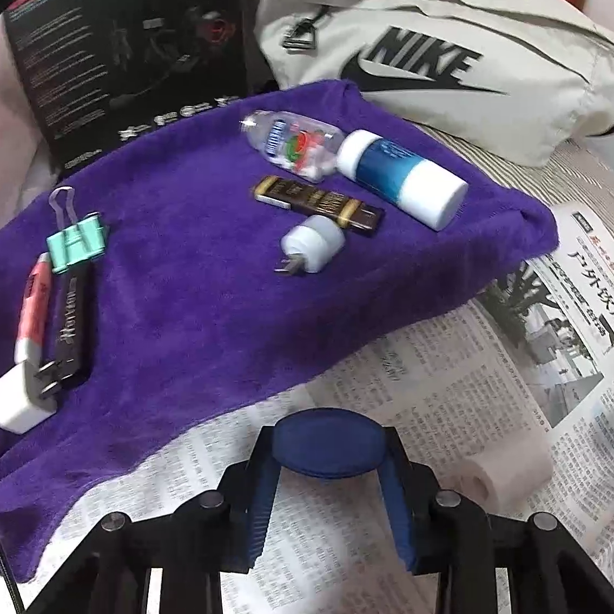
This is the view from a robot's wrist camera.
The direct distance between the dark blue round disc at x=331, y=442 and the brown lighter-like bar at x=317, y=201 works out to 0.139 m.
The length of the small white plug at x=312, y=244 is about 0.035 m.
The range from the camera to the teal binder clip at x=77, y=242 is 0.162 m.
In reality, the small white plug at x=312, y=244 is 0.025 m wide.
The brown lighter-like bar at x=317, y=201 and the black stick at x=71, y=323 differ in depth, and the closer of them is the black stick.
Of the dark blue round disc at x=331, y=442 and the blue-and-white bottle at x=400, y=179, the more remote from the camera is the blue-and-white bottle.
